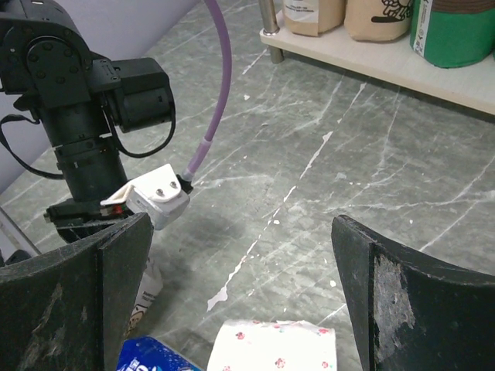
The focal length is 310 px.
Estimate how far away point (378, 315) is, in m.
0.098
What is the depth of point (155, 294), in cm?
38.3
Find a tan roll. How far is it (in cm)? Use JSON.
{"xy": [372, 19], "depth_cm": 43.3}
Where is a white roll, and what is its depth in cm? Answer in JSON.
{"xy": [248, 345], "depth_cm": 28.4}
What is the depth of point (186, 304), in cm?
41.0
